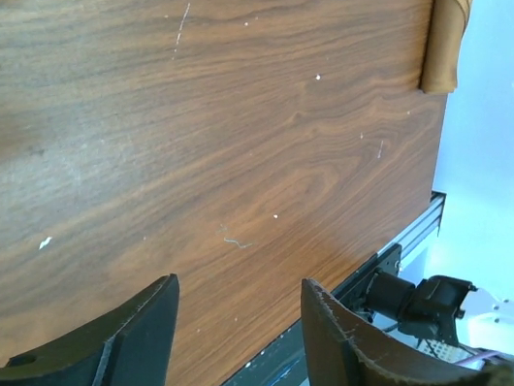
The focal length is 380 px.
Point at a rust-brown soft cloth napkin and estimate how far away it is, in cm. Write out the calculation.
Pixel: (443, 60)
Edge pixels: (428, 35), (460, 41)
Apparent span = sqrt((460 - 428)**2 + (41 - 35)**2) = 33 px
Physical span ~ 4.1 cm
Distance = focal length * physical span / apparent span = 380 * 4.1 / 33 = 47.2 cm
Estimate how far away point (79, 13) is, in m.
0.201
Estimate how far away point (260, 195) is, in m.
0.353
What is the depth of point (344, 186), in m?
0.465
